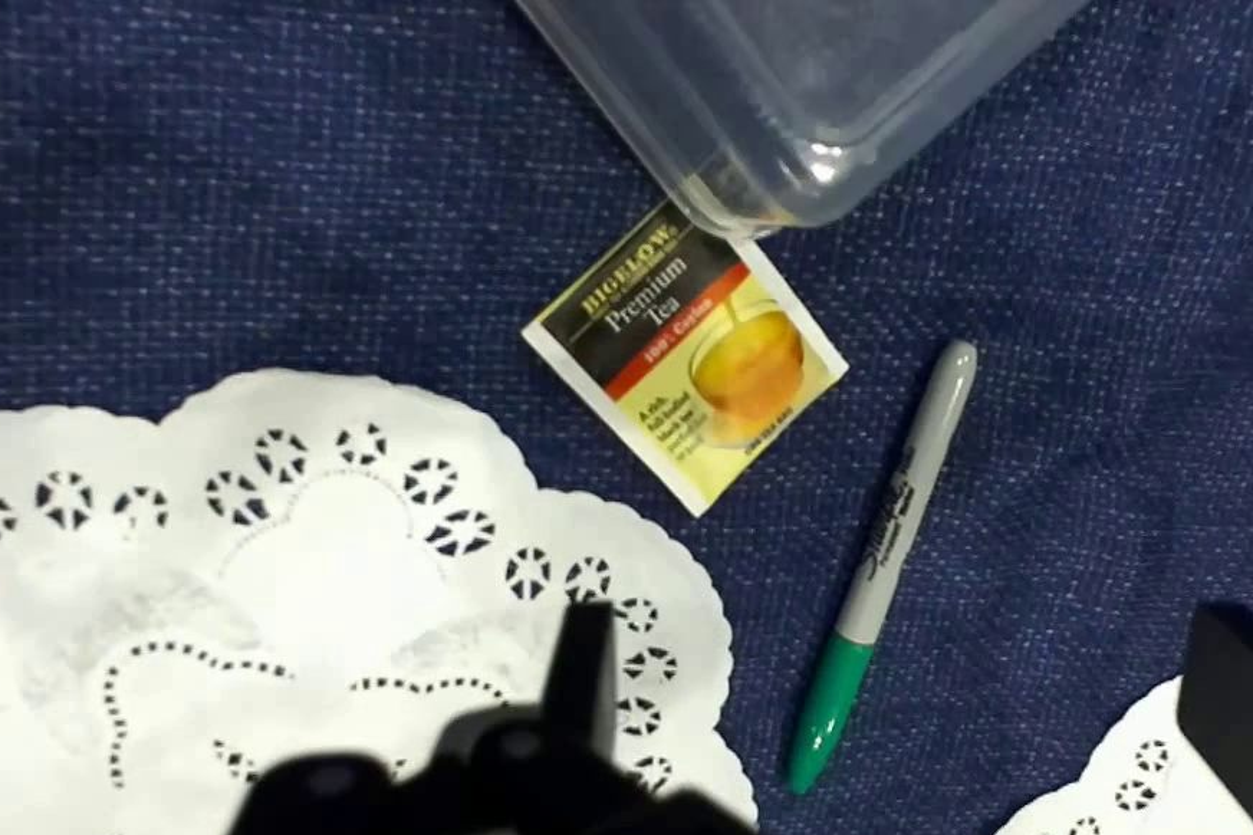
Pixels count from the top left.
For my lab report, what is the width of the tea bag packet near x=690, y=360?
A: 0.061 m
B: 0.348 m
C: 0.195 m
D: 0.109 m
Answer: A
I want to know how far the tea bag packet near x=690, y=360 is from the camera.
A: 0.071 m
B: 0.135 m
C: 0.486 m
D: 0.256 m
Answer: D
